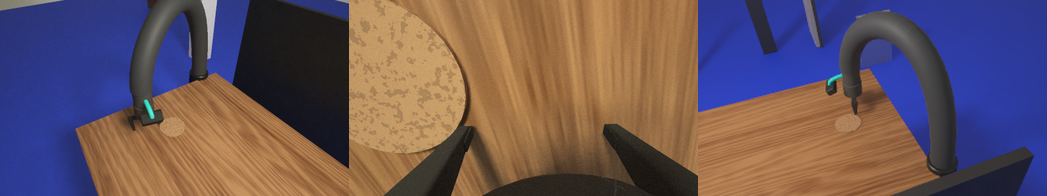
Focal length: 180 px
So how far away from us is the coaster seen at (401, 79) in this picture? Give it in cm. 9.9
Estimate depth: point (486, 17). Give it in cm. 9.1
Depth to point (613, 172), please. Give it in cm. 13.5
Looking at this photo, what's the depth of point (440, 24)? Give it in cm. 9.2
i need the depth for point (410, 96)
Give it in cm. 10.3
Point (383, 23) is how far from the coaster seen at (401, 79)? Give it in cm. 2.8
